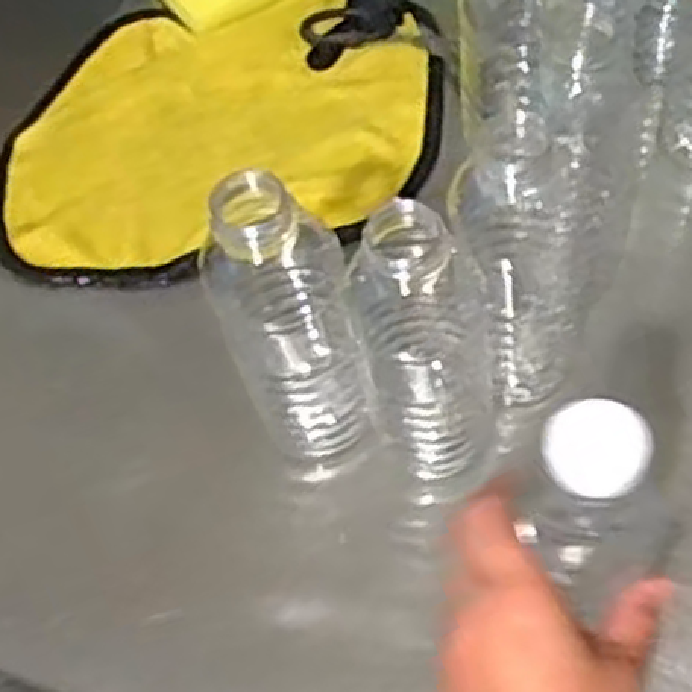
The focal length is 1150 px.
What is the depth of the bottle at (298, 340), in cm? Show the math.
Endpoints: (230, 174), (345, 464)
Physical size: about 13.3 cm
Size in the image = sqrt((345 - 230)^2 + (464 - 174)^2) = 312 px
Depth = focal length * physical size / size in the image = 1150 * 13.3 / 312 = 49.0 cm
